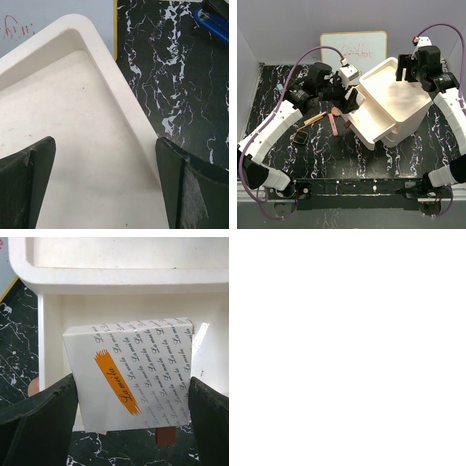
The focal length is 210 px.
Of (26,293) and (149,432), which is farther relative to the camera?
(26,293)

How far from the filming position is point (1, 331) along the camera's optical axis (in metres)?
0.435

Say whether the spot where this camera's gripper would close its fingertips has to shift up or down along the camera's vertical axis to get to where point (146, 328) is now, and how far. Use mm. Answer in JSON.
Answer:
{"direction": "up", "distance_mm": 32}

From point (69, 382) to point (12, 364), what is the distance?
1.130ft

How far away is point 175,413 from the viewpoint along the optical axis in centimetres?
13.9

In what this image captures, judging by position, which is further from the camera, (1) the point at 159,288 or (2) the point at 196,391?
(1) the point at 159,288

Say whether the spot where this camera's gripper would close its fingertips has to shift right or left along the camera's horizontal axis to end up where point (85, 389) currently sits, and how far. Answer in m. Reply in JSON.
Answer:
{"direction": "left", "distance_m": 0.033}

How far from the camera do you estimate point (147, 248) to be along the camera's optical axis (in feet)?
0.659

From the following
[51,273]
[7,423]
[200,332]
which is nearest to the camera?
[7,423]

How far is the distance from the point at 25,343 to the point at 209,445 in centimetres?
40.8

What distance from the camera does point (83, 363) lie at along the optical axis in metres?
0.129

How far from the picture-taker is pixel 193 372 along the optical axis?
26.4 cm

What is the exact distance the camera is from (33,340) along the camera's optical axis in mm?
432

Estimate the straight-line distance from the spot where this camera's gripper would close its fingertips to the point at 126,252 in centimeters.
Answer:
12.6

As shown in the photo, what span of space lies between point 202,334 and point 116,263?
14.8 centimetres

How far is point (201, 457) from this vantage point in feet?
0.348

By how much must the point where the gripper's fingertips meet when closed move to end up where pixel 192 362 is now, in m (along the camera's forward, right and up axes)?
(0.116, 0.090, 0.004)

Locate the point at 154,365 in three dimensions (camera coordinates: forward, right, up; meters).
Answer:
(0.126, 0.025, -0.008)

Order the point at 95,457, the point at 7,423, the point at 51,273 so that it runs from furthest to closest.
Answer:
the point at 95,457 > the point at 51,273 > the point at 7,423

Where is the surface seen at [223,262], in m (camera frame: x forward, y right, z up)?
(0.199, 0.111, 0.091)

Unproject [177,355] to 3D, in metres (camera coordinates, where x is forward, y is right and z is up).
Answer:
(0.122, 0.038, -0.002)

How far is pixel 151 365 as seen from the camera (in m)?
0.126

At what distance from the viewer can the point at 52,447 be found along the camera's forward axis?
9.7cm

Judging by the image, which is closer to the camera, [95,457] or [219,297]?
[219,297]

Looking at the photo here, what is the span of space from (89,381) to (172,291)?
0.409 ft

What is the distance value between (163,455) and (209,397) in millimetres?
352

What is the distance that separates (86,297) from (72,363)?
6.26 inches
